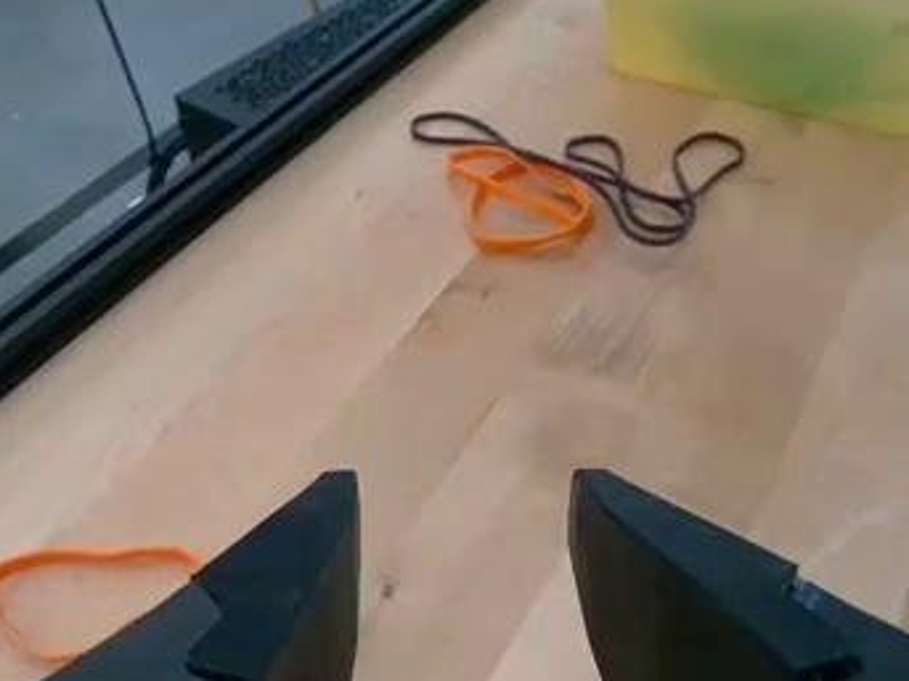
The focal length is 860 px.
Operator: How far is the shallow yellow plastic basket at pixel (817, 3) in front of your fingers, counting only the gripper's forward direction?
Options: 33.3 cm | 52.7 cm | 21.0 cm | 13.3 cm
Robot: 33.3 cm
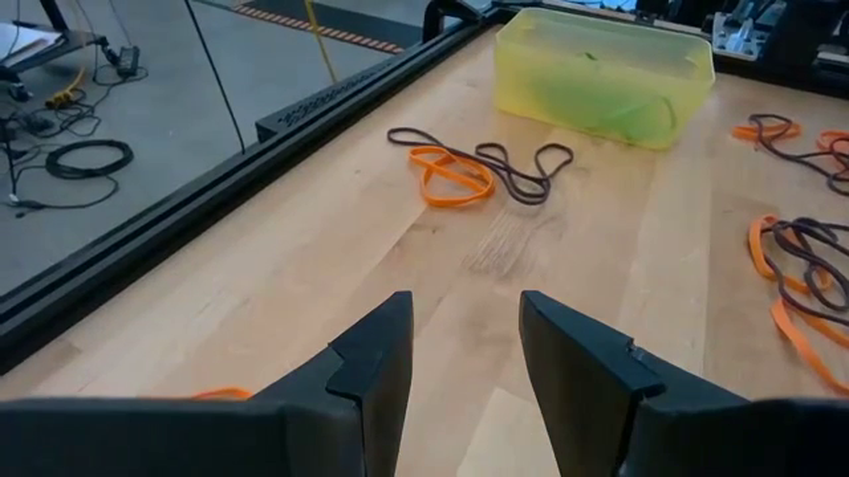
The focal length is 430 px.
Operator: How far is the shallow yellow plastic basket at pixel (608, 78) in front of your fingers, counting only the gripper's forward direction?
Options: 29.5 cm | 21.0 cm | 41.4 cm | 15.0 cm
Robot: 29.5 cm
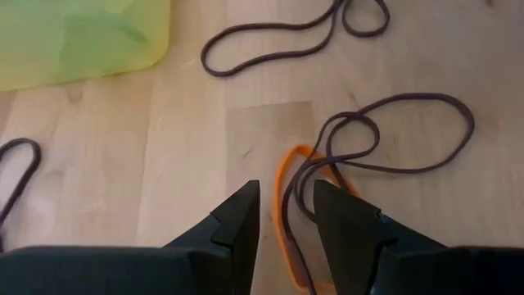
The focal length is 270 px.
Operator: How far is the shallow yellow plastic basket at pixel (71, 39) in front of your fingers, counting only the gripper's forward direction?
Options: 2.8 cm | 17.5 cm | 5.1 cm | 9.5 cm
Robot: 5.1 cm
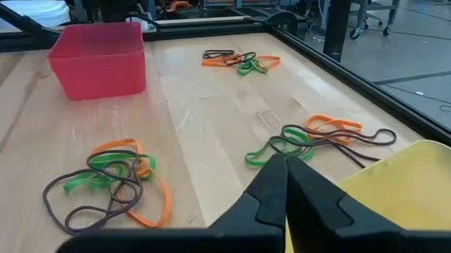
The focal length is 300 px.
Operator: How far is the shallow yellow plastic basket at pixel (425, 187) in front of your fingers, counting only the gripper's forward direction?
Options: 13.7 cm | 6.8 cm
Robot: 13.7 cm
